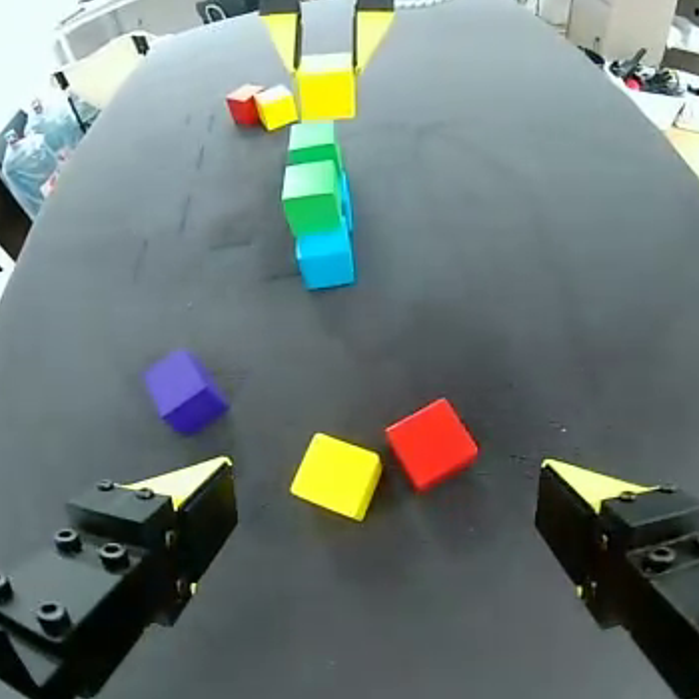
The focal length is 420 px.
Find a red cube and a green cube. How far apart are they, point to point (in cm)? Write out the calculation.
Red cube: pixel (430, 442), depth: about 17.8 cm
Green cube: pixel (310, 192), depth: about 22.0 cm
Offset in the image plane: about 13.6 cm
Depth offset = 22.0 - 17.8 = 4.2 cm
Distance = sqrt(offset in the image plane^2 + depth offset^2) = sqrt(13.6^2 + 4.2^2) = 14.2 cm
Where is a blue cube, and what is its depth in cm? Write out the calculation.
Position in the image: (322, 254)
Edges: (297, 265), (352, 254)
Apparent size = sqrt((352 - 297)^2 + (265 - 254)^2) = 56 px
Real size: about 3.3 cm
Depth = focal length * real size / apparent size = 420 * 3.3 / 56 = 24.8 cm
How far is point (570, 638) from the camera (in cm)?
14.2
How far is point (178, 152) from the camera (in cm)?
36.4
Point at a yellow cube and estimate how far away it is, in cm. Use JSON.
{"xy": [336, 478], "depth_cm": 17.1}
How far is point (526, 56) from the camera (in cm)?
43.5
